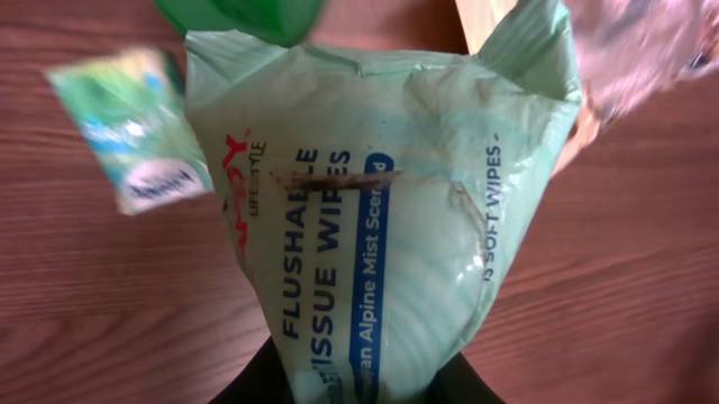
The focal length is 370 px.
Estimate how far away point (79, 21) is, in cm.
18.4
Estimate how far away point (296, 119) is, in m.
0.068
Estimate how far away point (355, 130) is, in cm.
6.6
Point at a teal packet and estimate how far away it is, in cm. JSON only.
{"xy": [118, 89], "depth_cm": 17.0}
